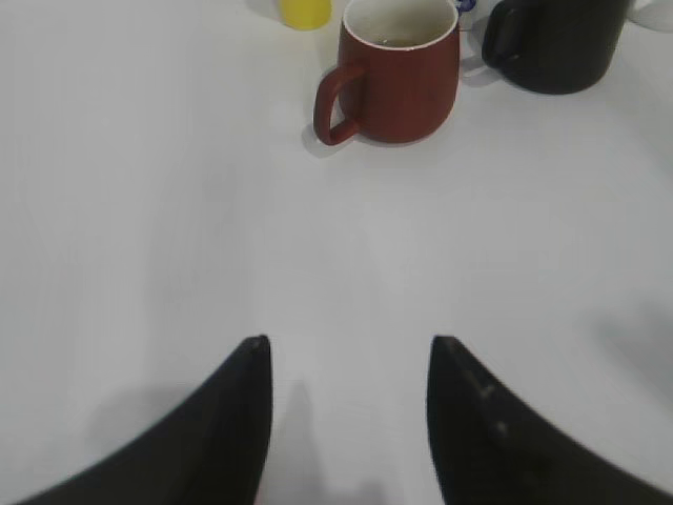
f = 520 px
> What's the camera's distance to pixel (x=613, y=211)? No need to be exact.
~34 centimetres.
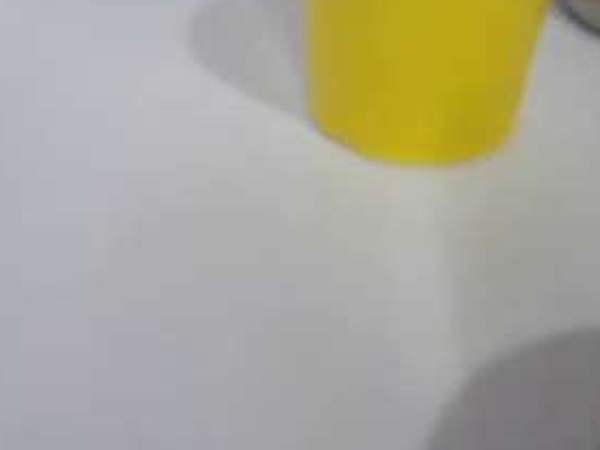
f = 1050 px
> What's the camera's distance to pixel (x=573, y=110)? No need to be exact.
~25 centimetres.
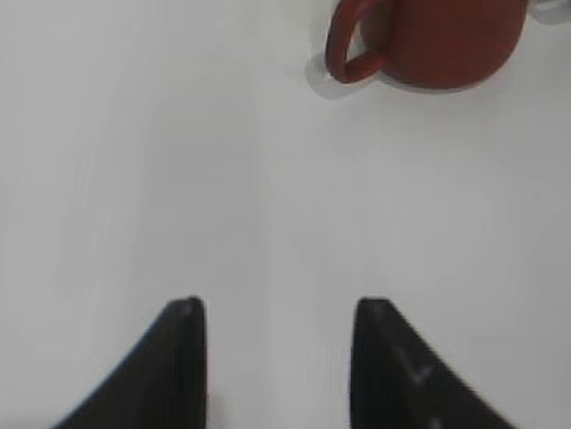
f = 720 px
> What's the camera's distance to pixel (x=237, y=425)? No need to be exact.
~29 centimetres.
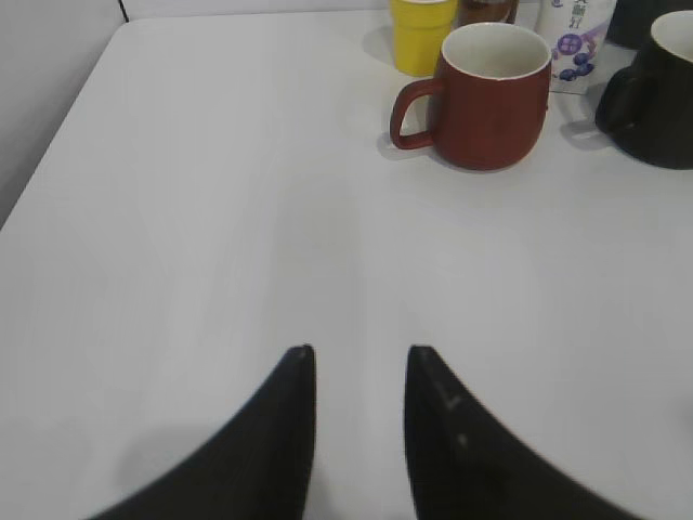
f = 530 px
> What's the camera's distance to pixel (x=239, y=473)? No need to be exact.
~7 centimetres.
